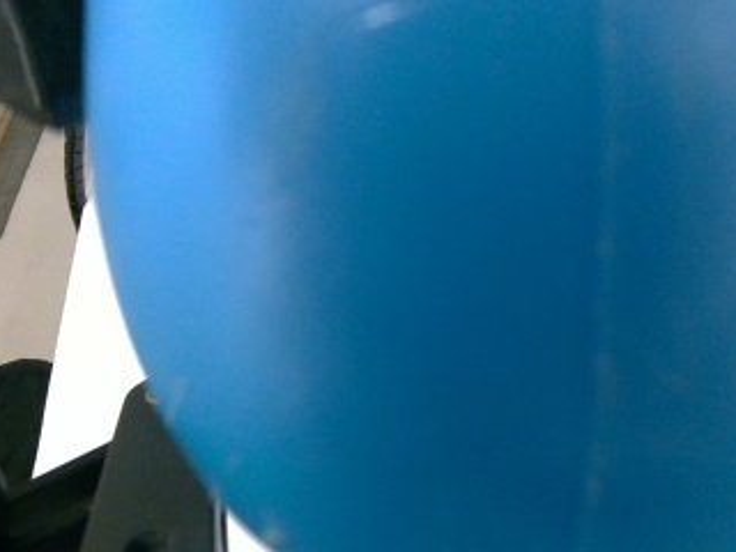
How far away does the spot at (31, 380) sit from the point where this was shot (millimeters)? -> 385 millimeters
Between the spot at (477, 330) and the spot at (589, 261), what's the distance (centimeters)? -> 1.2 centimeters
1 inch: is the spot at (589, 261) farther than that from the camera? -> Yes
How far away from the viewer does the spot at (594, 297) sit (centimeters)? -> 4.7 centimeters
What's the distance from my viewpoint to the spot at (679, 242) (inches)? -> 1.8 inches
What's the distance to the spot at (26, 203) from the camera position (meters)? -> 1.253 meters
